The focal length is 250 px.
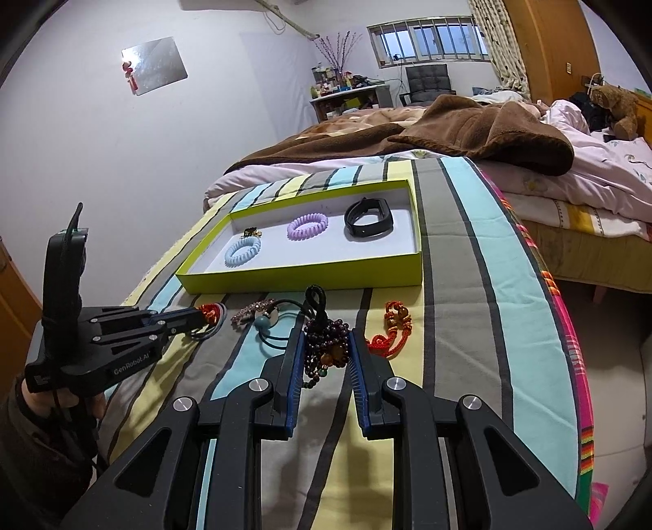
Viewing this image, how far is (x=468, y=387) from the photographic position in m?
0.123

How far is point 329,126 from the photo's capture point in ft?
3.403

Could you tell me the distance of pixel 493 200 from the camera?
0.806 ft

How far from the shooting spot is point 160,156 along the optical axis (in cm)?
112.1

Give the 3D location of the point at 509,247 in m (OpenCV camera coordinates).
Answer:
(0.174, -0.025, 0.188)

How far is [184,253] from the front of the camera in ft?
1.321

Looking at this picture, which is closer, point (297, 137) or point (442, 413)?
point (442, 413)

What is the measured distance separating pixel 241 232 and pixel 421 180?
0.979 feet

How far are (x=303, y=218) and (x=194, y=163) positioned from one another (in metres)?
1.412

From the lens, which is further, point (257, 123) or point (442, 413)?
point (257, 123)

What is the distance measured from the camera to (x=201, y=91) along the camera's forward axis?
121.8 cm

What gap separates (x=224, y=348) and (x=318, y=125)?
1211mm

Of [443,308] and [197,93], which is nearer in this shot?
[443,308]

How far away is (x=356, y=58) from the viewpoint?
195.2 centimetres

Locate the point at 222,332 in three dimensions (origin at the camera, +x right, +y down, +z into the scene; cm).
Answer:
(-9.8, 5.7, 22.4)

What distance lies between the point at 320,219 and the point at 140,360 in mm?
259

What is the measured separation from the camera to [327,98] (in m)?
2.186
